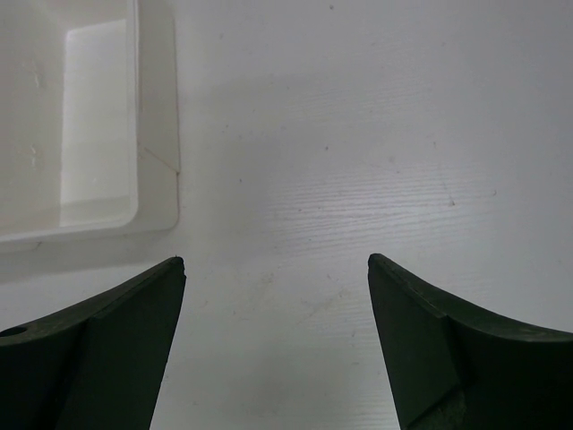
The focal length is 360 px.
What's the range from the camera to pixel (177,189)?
Close to 343 millimeters.
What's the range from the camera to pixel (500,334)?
Close to 65 millimeters.
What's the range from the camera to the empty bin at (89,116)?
Close to 367 millimeters.
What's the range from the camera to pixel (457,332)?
Close to 71 millimeters.
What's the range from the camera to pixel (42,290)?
Close to 341 millimeters.
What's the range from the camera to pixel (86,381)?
Close to 77 millimeters.
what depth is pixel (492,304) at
295 millimeters.
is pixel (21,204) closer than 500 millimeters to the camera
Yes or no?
yes
